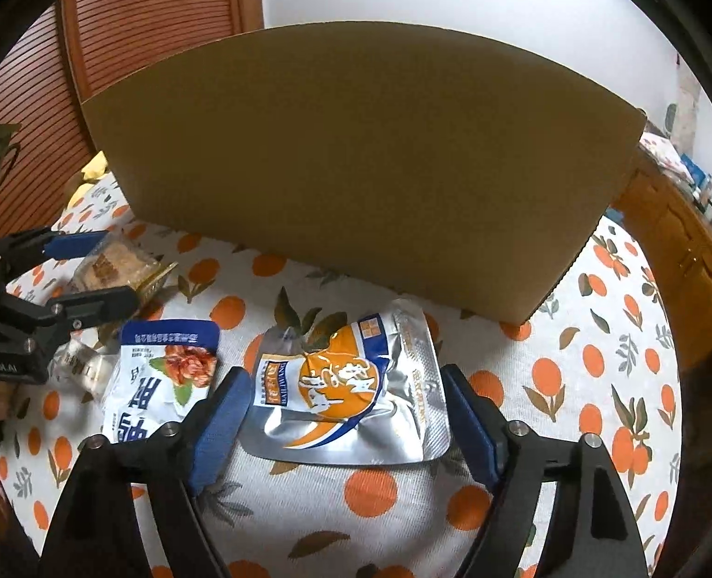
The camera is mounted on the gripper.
* **farther of the spot at (514, 349) and the spot at (352, 425):** spot at (514, 349)
* **Distance (the spot at (313, 526), the spot at (230, 98)) (mm):** 171
* **the spot at (293, 438) camera depth (mm):** 98
* **the spot at (230, 98) z-depth (mm):** 87
* **the spot at (393, 314) depth estimate (mm):** 117
